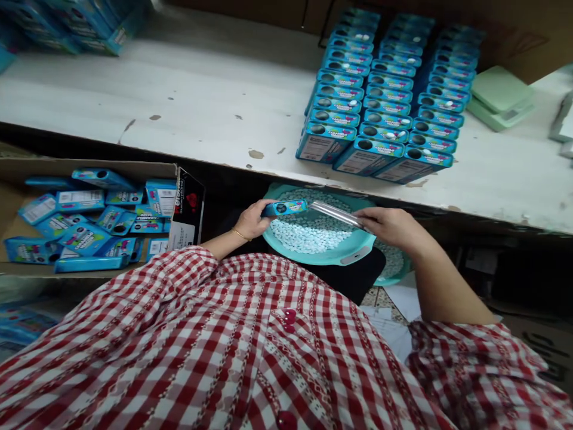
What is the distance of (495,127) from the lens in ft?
1.518

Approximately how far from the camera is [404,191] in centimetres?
41.2

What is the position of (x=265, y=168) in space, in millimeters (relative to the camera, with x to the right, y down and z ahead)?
(-45, -128, 382)

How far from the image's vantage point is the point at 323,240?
57.5 cm

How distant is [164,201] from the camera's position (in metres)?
0.421

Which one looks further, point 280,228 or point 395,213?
point 280,228

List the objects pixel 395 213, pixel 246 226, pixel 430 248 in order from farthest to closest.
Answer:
pixel 246 226 > pixel 395 213 > pixel 430 248

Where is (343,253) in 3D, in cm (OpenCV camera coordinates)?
(14.7, 13.2, 50.3)

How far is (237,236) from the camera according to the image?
35.8 cm

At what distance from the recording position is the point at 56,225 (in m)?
0.448

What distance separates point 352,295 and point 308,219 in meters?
0.286

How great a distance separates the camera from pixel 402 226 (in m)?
0.274

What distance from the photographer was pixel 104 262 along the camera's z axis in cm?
35.6

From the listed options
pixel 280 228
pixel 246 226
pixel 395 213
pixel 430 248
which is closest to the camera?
pixel 430 248

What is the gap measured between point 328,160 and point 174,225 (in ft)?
1.162

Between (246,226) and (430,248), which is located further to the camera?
(246,226)

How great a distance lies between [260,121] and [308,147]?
155mm

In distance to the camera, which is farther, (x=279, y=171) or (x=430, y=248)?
(x=279, y=171)

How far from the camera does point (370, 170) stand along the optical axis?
37.5 centimetres

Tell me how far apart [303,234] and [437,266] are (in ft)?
1.130

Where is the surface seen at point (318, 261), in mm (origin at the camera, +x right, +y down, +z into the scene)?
(76, 150, 469)

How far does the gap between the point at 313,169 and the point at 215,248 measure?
0.284 metres

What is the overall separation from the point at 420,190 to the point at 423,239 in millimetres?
215
